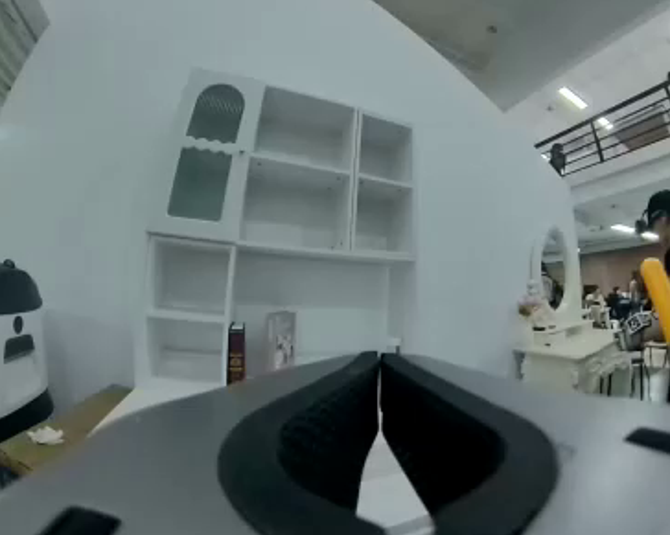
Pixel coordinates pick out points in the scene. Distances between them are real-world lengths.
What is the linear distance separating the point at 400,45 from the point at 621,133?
4.30 m

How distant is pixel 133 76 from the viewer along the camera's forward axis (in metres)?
1.03

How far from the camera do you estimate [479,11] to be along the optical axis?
3117 mm

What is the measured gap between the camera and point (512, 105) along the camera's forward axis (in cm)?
389.6

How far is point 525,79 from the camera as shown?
11.710 feet

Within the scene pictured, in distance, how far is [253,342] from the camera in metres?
1.18

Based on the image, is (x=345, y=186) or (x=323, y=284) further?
(x=323, y=284)

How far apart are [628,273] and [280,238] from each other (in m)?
8.35

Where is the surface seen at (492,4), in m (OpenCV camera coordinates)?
(2.566, -4.388, 2.911)

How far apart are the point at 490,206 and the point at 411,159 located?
2.577ft

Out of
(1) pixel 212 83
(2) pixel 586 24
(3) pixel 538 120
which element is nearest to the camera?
(1) pixel 212 83

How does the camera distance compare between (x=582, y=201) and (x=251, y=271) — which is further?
(x=582, y=201)

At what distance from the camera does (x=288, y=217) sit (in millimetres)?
1233

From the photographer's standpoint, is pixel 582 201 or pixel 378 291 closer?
pixel 378 291

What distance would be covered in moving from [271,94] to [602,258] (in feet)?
28.12

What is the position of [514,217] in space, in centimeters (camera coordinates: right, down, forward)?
(123.6, -31.2, 165.8)

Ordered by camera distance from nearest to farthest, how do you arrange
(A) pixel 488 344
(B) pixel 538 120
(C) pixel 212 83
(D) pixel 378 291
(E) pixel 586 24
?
1. (C) pixel 212 83
2. (D) pixel 378 291
3. (A) pixel 488 344
4. (E) pixel 586 24
5. (B) pixel 538 120

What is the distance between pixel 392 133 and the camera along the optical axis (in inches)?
48.24

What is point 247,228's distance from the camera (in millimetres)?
1184

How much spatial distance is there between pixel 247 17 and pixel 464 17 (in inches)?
179.28

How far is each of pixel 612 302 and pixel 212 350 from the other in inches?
308.15

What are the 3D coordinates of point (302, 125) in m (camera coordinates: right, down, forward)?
(-0.171, -0.676, 1.233)

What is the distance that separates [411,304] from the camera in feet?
3.75
